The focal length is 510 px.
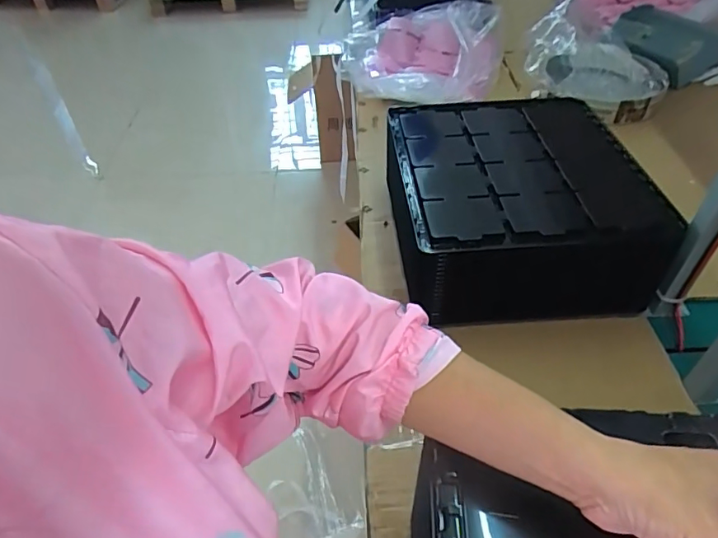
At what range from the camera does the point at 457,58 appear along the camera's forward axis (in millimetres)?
1312

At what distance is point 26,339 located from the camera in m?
0.177

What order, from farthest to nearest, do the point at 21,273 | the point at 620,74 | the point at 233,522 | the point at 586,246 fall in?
the point at 620,74 > the point at 586,246 > the point at 233,522 > the point at 21,273

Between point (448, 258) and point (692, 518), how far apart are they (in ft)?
1.344

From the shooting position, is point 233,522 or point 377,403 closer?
point 233,522

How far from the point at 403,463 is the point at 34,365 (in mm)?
491

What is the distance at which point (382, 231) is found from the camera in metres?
0.895

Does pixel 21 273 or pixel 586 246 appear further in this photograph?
pixel 586 246

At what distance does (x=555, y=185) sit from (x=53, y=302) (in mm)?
673

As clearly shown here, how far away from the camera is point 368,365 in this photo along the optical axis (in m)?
0.305

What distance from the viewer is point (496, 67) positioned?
134.2 centimetres

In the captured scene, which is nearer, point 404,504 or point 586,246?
point 404,504

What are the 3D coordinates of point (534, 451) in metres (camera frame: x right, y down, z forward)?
(0.098, 0.103, 0.285)

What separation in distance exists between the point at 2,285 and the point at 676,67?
4.683 feet

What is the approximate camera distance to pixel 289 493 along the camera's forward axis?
4.154ft

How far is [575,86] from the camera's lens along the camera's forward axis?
111.0 cm

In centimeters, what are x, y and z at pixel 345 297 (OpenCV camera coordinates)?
(-0.8, 1.8, 32.3)

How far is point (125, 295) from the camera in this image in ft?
0.723

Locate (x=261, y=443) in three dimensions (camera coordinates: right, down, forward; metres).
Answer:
(-0.063, 0.114, 0.329)

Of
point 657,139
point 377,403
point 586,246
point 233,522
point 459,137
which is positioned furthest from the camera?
point 657,139

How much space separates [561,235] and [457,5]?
3.419ft

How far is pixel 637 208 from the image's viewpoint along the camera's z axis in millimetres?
684

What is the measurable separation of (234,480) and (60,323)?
0.378ft
